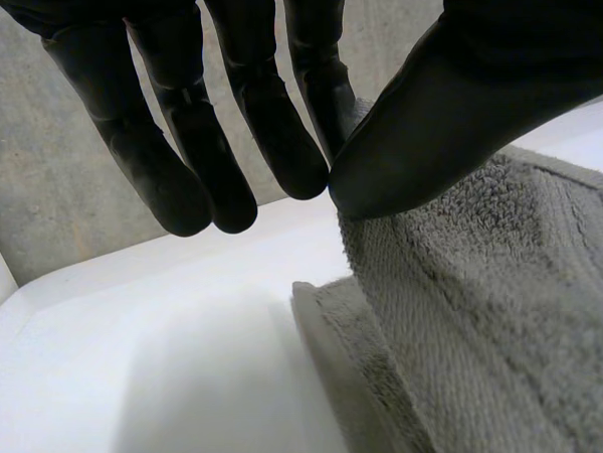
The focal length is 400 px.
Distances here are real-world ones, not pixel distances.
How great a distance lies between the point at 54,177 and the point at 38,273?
131mm

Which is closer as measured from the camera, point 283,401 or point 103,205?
point 283,401

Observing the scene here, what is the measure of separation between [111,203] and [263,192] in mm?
209

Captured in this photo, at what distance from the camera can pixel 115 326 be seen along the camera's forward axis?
1.053 feet

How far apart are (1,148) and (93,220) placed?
0.442 feet

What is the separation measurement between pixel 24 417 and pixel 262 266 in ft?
0.674

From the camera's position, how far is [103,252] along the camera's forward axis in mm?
538

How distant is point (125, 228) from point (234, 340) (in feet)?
1.150

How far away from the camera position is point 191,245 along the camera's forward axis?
0.483 metres

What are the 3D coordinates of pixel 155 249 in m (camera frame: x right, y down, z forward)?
(-0.187, 0.029, 0.501)

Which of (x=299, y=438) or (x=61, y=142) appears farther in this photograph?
(x=61, y=142)

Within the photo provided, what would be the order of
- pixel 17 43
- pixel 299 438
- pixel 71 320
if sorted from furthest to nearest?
1. pixel 17 43
2. pixel 71 320
3. pixel 299 438

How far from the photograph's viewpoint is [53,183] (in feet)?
1.660

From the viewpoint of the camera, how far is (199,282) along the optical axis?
36.9cm

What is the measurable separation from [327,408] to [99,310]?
0.261 metres

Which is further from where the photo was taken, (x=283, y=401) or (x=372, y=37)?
(x=372, y=37)

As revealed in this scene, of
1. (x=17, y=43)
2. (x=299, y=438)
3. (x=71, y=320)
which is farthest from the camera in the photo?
(x=17, y=43)

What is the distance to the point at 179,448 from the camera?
186 mm

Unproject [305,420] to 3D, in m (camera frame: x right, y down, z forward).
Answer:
(0.002, 0.092, 0.185)

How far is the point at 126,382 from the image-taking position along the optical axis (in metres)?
0.245

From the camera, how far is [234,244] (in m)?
0.449

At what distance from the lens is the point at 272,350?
9.59 inches

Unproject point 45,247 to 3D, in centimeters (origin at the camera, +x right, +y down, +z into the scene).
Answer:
(-34.2, 2.8, 52.0)
